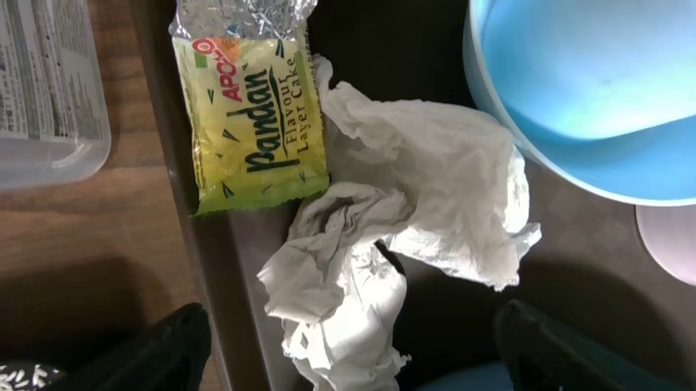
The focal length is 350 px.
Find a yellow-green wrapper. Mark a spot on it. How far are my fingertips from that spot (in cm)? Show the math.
Where the fingertips would meet: at (346, 321), depth ≈ 9.5 cm
Yellow-green wrapper: at (247, 77), depth ≈ 14.0 cm
Ahead = object depth − fingertip depth = 14.0 − 9.5 = 4.5 cm
Right of the fingertips ≈ -4.0 cm
Down from the fingertips ≈ -8.1 cm
Distance = √(ahead² + right² + down²) = √(4.5² + (-4.0)² + (-8.1)²) = 10.1 cm
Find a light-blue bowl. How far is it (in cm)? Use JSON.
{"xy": [634, 167], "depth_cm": 11.8}
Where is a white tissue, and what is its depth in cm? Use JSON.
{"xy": [431, 150], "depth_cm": 11.4}
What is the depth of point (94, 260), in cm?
15.8
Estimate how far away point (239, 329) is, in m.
0.160
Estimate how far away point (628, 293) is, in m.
0.157
